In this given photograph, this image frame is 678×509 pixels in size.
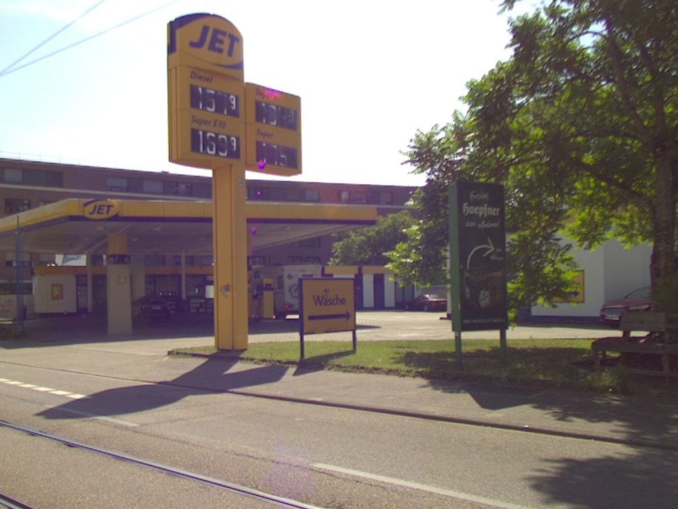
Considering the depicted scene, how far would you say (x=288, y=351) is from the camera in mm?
15416

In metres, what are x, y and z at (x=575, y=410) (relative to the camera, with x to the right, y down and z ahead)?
(2.83, 1.86, 8.56)

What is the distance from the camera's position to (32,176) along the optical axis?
239 ft

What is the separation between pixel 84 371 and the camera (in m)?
14.4

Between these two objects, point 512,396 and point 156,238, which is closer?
point 512,396

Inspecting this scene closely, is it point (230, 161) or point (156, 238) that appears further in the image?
point (156, 238)

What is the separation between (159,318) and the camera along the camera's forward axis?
3573 centimetres

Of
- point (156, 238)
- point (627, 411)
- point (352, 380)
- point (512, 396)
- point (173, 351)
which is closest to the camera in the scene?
point (627, 411)

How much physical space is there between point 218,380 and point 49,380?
3.61 metres

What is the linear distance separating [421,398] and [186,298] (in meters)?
40.5

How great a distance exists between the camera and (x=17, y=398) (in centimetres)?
990

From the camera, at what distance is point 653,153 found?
13.0 meters

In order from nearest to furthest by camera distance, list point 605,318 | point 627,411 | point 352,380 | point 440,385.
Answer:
point 627,411 < point 440,385 < point 352,380 < point 605,318

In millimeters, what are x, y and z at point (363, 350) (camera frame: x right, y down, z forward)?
(511, 2067, 14976)

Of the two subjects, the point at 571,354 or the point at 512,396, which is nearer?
the point at 512,396

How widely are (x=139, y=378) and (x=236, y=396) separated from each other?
341 cm

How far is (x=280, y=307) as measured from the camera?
35.5 metres

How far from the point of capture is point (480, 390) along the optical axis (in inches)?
405

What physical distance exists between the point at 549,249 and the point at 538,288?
888 millimetres

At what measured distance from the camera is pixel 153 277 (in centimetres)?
4726

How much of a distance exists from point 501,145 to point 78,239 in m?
27.3

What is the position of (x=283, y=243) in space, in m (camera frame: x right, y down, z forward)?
(-3.59, -0.64, 42.83)

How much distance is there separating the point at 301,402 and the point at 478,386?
2748mm
